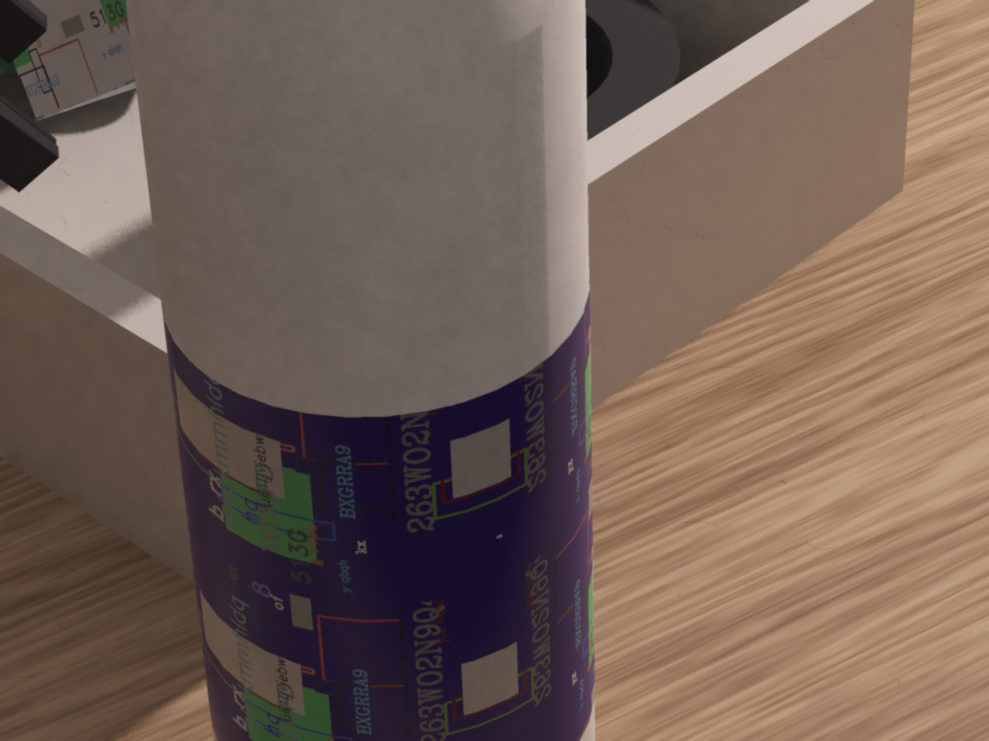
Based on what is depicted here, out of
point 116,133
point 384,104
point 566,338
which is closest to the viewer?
point 384,104

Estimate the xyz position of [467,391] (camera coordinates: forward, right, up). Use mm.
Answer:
(607, -5, -4)

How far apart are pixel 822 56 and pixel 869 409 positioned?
0.329 feet

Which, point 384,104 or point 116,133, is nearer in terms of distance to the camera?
point 384,104

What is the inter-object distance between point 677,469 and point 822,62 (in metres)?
0.125

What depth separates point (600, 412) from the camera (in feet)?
2.794

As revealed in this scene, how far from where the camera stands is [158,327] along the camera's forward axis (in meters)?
0.763

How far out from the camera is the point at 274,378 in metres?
0.604

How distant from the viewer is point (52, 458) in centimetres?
82.3

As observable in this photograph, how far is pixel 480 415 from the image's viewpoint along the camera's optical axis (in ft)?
2.008

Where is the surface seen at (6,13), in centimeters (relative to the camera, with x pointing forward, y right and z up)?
(67.2, -10.5, 7.7)

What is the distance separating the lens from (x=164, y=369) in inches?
29.89

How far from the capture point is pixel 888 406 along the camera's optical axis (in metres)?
0.850

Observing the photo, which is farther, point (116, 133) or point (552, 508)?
point (116, 133)

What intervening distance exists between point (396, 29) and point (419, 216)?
39 mm

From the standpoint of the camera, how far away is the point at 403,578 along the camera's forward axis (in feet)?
2.070

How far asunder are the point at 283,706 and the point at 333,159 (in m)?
0.145

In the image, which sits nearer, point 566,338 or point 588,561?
point 566,338

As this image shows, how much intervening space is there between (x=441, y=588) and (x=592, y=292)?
208 mm

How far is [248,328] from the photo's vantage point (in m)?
0.600

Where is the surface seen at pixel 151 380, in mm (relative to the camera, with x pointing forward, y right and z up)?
(767, -85, -3)

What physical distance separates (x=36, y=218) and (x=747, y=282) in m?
0.213

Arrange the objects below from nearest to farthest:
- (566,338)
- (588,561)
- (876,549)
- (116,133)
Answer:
(566,338) < (588,561) < (876,549) < (116,133)
